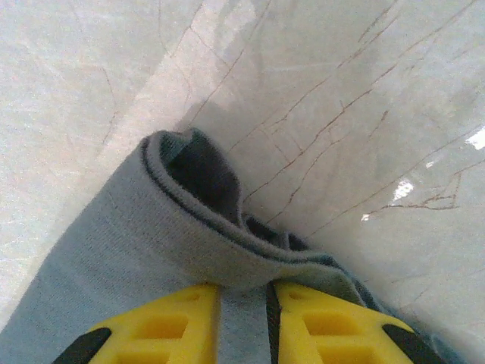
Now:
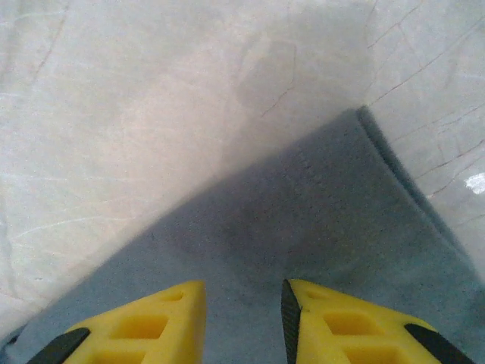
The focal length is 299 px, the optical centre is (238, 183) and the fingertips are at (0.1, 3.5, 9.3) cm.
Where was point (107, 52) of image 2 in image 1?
out of view
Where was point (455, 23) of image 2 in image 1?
[245, 16]
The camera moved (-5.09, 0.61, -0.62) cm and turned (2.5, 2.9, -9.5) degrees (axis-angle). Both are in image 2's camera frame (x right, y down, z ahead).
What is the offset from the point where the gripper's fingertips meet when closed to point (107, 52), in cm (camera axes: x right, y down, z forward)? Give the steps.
In image 1: out of view, so can't triangulate
Estimated depth ≈ 9.8 cm
Right of the camera = (x - centre x) × depth / focal length = (107 - 238) × 9.8 / 299 = -4.3 cm
Down from the camera = (y - centre y) × depth / focal length = (52 - 183) × 9.8 / 299 = -4.3 cm
Offset = (right, down, depth) - fingertips = (-4.3, -4.3, 9.8) - (0.1, 3.5, 9.3) = (-4.4, -7.8, 0.5) cm
Between the fingers? no
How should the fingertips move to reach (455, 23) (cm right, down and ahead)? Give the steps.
In image 1: (245, 16)
Lens distortion: small
With the camera's turn undone = (245, 16) rotated by (-2.5, -2.9, 9.5) degrees = (256, 35)
Disparity in x = 256 - 455 = -199 px
Pixels from centre = 256 - 238 = 18 px
Depth = (focal length × move right - pixels from centre × move ahead) / disparity = (299 × (-5.09) - 18 × (-0.62)) / (-199) = (-1521.91 - (-11.16)) / (-199) = -1510.75 / (-199) = 7.6 cm
Right of the camera = (x - centre x) × depth / focal length = (455 - 238) × 7.6 / 299 = 5.5 cm
Down from the camera = (y - centre y) × depth / focal length = (23 - 183) × 7.6 / 299 = -4.1 cm
Offset = (right, down, depth) - fingertips = (5.5, -4.1, 7.6) - (0.1, 3.5, 9.3) = (5.4, -7.6, -1.7) cm
Between the fingers? no
